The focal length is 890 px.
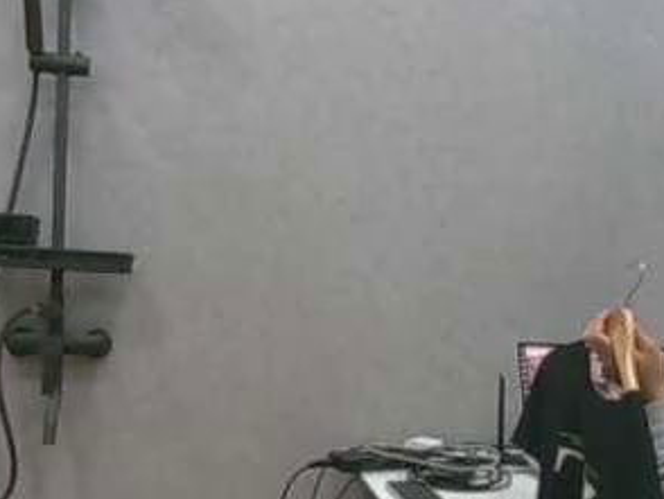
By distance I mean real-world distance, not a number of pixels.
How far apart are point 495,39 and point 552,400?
882 millimetres

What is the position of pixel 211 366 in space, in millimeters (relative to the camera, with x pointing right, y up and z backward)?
(-236, -234, -1776)

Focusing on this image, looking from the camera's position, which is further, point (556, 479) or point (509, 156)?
point (509, 156)

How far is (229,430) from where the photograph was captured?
70.04 inches

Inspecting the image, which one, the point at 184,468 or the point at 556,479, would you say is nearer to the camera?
the point at 556,479

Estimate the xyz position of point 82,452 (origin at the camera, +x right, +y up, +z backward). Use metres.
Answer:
(-0.479, -0.394, -1.735)

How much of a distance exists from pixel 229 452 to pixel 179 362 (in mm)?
206

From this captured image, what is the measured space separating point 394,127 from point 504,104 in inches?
9.48

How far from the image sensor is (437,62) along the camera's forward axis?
185.1 centimetres

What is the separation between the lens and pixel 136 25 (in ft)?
5.79

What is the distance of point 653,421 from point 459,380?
2.454 feet

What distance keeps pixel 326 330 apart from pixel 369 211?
10.11 inches

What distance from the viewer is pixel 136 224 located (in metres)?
1.76

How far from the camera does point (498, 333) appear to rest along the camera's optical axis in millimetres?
1866

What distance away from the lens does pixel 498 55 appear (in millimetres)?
1870

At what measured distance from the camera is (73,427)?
5.691 feet

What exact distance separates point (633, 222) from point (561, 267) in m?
0.20

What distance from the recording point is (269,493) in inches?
70.43

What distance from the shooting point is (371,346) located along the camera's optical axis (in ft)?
5.99

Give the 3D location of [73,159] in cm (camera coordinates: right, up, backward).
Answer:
(-47.5, 16.1, -174.5)

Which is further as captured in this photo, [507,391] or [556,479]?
[507,391]
